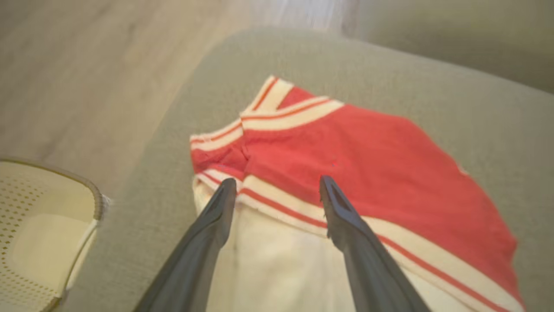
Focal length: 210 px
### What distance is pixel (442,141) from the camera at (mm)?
Approx. 179 mm.

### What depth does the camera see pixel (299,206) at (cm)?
Approx. 12.5 cm.

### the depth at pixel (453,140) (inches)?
Approx. 7.1 in.

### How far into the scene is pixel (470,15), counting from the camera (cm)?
Approx. 33.2 cm.

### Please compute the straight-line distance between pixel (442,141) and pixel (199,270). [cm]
Approx. 20.9 cm.

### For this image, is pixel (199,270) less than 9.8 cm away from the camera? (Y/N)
Y.

